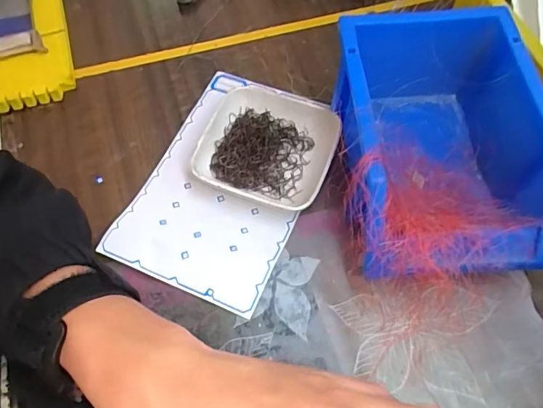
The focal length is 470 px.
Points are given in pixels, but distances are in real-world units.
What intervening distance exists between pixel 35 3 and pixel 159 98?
169 millimetres

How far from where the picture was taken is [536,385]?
0.293 meters

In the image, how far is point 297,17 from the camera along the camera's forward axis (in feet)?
1.532

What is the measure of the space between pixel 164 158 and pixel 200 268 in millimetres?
107

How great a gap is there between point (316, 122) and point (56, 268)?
0.756ft

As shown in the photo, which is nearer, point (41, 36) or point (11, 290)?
point (11, 290)

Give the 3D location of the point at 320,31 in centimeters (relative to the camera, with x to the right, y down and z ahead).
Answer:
(4.5, -16.2, 45.7)

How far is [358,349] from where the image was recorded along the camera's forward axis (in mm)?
302

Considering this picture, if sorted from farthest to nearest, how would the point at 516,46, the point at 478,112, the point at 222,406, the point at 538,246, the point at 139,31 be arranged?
the point at 139,31 → the point at 478,112 → the point at 516,46 → the point at 538,246 → the point at 222,406

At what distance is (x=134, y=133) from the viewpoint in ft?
1.268

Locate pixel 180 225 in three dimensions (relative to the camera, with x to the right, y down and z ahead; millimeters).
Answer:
(-68, 16, 341)

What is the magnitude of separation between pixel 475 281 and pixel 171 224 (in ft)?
0.710

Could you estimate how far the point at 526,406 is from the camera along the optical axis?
28.6 centimetres

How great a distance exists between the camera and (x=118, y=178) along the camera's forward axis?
0.367 meters

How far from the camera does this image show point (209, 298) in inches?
12.23

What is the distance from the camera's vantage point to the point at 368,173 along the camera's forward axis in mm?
278

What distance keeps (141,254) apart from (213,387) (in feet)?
0.497

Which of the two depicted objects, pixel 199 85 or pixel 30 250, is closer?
pixel 30 250

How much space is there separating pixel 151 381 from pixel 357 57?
9.93 inches

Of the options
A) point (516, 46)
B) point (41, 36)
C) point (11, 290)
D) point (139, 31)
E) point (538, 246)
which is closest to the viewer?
point (11, 290)

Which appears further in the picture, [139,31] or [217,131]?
[139,31]

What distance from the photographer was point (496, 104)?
0.362m

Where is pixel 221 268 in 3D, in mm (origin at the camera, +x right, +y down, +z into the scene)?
(-36, 45, 320)
